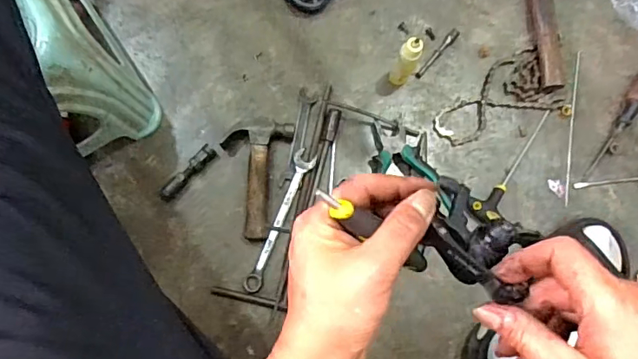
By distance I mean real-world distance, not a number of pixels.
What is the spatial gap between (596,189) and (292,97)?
18.42 inches

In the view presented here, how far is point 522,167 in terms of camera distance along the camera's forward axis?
740 mm

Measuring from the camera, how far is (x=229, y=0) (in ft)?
2.546

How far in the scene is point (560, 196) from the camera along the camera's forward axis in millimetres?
730

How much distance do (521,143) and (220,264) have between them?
48.2cm

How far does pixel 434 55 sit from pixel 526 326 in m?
0.559

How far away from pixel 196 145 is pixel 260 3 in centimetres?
25.3

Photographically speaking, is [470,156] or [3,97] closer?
[3,97]

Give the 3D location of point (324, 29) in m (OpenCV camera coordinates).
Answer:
(0.008, -0.236, 0.770)

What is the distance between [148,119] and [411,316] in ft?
1.539

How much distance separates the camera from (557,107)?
0.749 meters

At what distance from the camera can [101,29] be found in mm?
702

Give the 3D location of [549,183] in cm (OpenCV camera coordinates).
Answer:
(34.2, 0.6, 73.6)

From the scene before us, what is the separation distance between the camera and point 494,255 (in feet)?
1.022

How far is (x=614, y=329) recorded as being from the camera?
9.93 inches

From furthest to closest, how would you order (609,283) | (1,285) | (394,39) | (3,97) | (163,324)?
(394,39) → (3,97) → (163,324) → (1,285) → (609,283)

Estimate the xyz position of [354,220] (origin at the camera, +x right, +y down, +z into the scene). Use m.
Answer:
(0.023, 0.026, 0.313)

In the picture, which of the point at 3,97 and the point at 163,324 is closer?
the point at 163,324

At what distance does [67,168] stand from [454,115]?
54.5 centimetres

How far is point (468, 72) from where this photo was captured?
76.8 cm

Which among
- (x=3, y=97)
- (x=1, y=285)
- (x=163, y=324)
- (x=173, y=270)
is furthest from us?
(x=173, y=270)

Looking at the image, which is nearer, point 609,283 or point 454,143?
point 609,283

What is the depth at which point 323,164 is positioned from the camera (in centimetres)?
72.0
